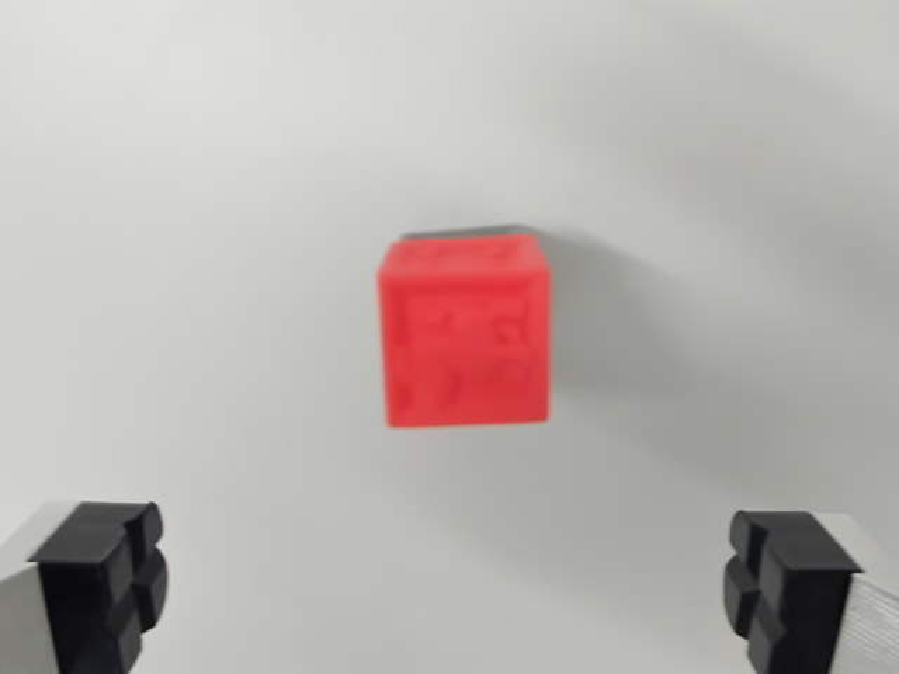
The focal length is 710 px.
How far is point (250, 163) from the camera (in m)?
0.311
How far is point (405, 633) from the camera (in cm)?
38.0
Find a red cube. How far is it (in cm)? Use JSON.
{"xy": [464, 301], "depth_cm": 22.4}
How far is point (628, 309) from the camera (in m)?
0.330
